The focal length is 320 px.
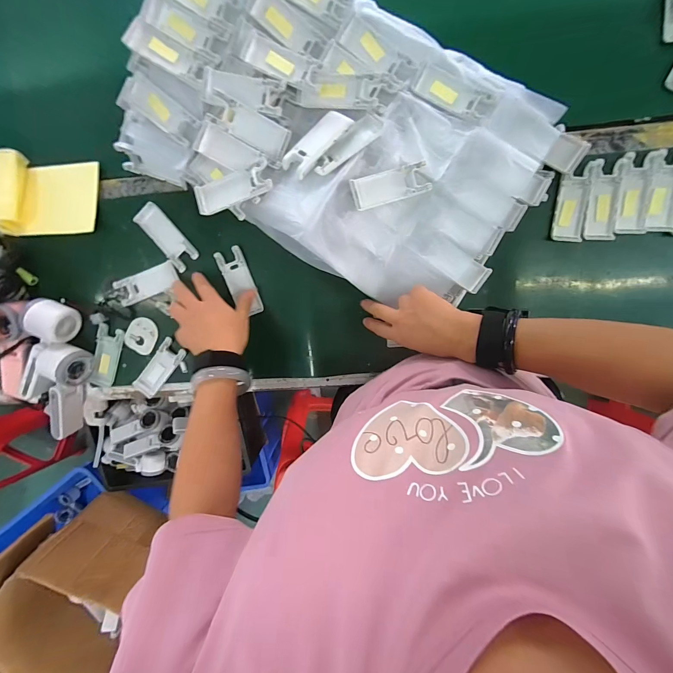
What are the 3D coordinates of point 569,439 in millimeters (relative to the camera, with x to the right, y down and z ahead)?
(140, 62, 193)

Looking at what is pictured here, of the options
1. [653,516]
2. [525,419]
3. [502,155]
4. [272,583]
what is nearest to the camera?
[653,516]

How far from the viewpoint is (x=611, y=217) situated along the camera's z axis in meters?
0.460

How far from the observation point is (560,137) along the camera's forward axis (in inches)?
16.63

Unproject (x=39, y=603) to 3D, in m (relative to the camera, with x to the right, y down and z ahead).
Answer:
(-0.955, 0.860, 1.035)

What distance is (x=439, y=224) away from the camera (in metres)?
0.428

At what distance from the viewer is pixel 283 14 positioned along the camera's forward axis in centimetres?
40.7

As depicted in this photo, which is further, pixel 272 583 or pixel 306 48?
pixel 306 48

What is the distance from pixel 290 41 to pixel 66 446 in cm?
172.4

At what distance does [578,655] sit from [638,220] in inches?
21.70

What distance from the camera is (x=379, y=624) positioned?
153mm

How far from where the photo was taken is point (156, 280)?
51.2cm

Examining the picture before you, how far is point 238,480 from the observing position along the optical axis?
1.265 ft

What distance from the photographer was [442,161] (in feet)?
1.382

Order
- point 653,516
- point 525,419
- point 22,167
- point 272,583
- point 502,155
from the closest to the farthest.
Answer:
point 653,516, point 272,583, point 525,419, point 502,155, point 22,167

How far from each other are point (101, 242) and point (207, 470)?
15.83 inches

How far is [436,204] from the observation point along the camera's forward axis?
0.427 meters

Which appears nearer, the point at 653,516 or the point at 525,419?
the point at 653,516

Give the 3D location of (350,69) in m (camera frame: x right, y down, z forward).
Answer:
(0.019, -0.345, 0.416)

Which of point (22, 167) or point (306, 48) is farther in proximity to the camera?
point (22, 167)

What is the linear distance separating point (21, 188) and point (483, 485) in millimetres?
731

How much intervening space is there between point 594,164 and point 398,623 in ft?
1.897

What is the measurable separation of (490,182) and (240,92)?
33.8 centimetres
